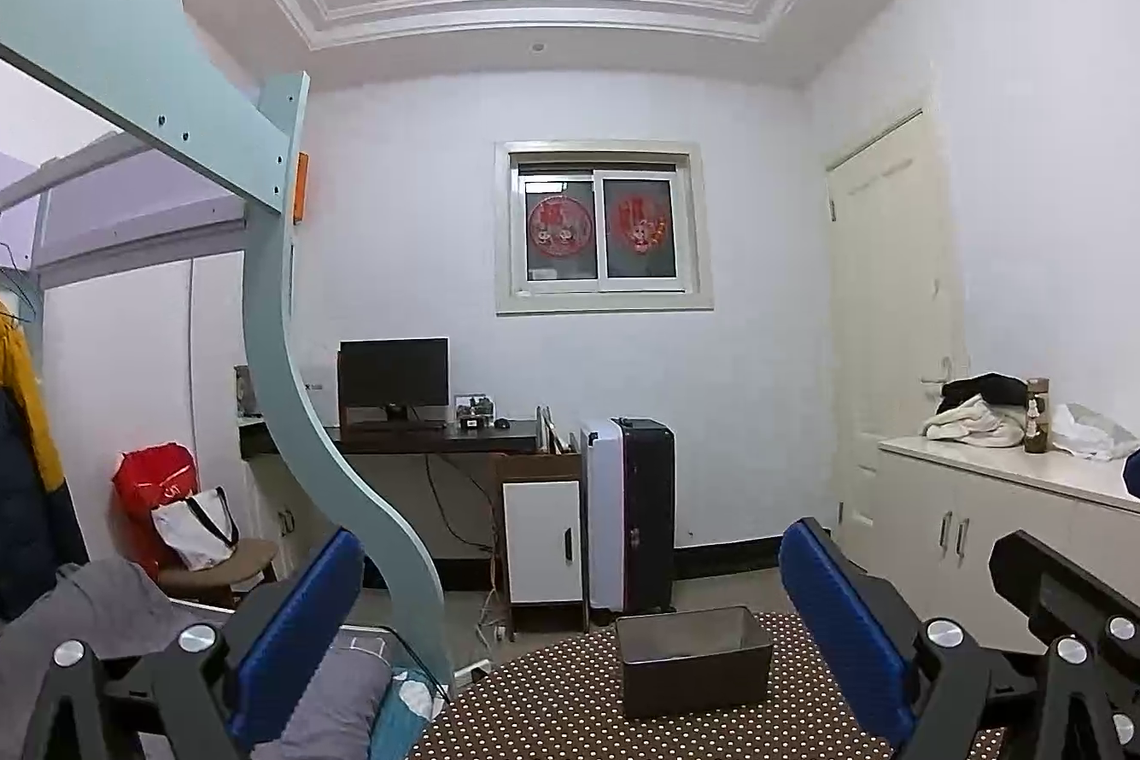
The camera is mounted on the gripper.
> From the wrist camera view, can you tell which is longer in reality, the dark brown box at (679, 660) or the monitor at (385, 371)?
monitor
> Seen from the camera, does the monitor have to move closer or farther to get over to the dark brown box at (679, 660)?
closer
> Considering only horizontal position, should the monitor be moved right or left to be centred in the frame?
right
> Going by the photo, to move the dark brown box at (679, 660) to where the monitor is, would you go right or left?
left
